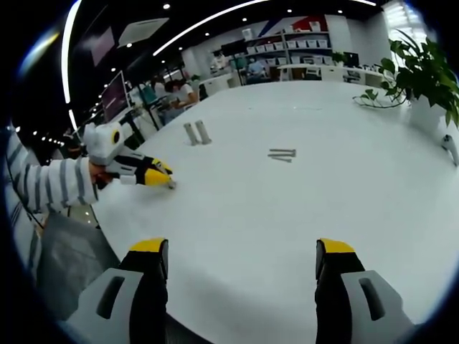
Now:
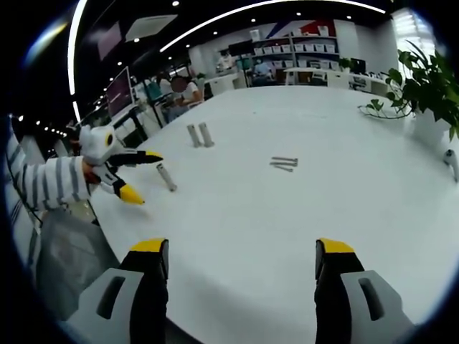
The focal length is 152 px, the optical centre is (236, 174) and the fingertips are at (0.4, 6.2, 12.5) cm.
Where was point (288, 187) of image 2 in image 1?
[286, 180]
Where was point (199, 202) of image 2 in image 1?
[198, 198]
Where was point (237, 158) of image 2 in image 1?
[234, 153]
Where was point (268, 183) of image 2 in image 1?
[267, 176]
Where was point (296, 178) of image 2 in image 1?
[294, 170]
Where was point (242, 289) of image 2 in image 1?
[243, 286]
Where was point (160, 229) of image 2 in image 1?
[159, 229]
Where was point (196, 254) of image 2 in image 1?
[195, 251]
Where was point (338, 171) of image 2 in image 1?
[337, 160]
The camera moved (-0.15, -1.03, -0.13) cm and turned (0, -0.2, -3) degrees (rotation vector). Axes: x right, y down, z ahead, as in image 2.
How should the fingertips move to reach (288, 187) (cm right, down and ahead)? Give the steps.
Match in image 1: (286, 180)
Lens distortion: small
Without the rotation = (286, 180) rotated by (0, 0.2, 3) degrees = (286, 183)
Parallax in y = 183 - 187 = -4 px, too small to triangulate
Depth ≈ 23.2 cm
Right of the camera ≈ 8.2 cm
Down from the camera ≈ 2.0 cm
Offset = (right, down, depth) - fingertips = (8.2, 2.0, 23.2) - (0.4, 6.2, 12.5) = (7.8, -4.2, 10.7) cm
Would the fingertips close on that exact spot? no
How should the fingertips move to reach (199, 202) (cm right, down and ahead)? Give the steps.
Match in image 1: (198, 198)
Lens distortion: small
Without the rotation = (198, 198) rotated by (0, 0.2, 3) degrees = (197, 196)
Parallax in y = 196 - 202 = -6 px, too small to triangulate
Depth ≈ 25.1 cm
Right of the camera ≈ -6.5 cm
Down from the camera ≈ 4.7 cm
Offset = (right, down, depth) - fingertips = (-6.5, 4.7, 25.1) - (0.4, 6.2, 12.5) = (-6.9, -1.5, 12.6) cm
Would the fingertips close on that exact spot? no
